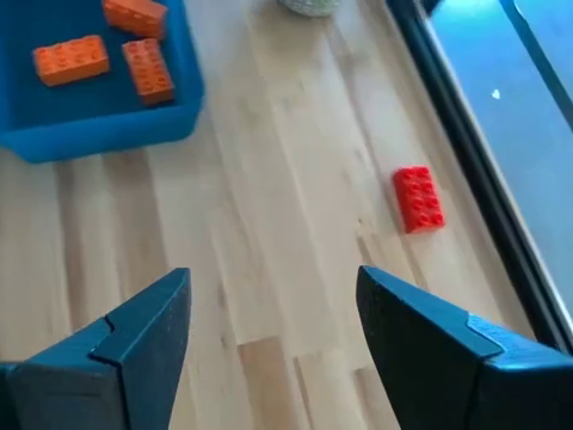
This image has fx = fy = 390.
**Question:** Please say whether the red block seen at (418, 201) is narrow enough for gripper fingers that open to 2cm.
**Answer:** no

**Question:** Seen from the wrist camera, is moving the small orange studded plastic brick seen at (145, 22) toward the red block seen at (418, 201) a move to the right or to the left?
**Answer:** right

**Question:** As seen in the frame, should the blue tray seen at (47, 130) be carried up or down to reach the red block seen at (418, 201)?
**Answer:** down

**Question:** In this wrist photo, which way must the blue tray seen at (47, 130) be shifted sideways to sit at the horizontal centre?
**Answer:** right

